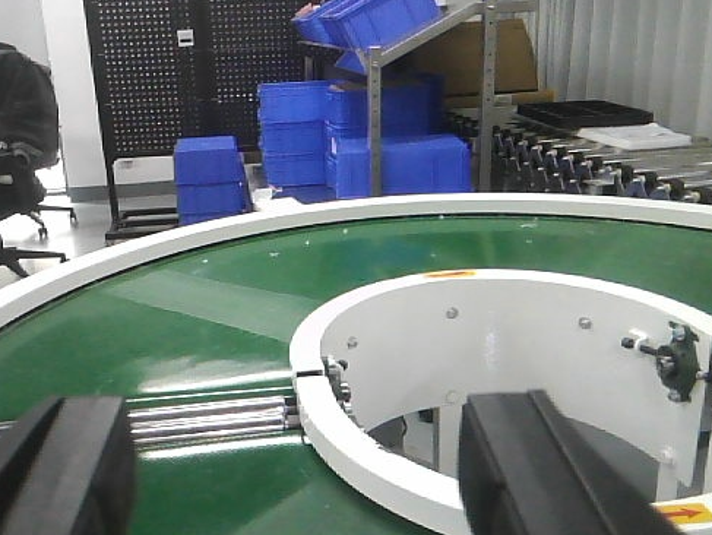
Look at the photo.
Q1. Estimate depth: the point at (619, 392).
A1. About 1.1 m

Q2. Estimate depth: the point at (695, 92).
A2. About 2.9 m

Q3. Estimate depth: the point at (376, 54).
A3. About 2.4 m

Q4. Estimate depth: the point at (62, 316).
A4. About 1.2 m

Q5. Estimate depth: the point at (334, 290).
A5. About 1.3 m

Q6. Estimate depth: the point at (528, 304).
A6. About 1.2 m

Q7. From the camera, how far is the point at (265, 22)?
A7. About 4.3 m

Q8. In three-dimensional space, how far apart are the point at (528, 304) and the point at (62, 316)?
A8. About 0.8 m

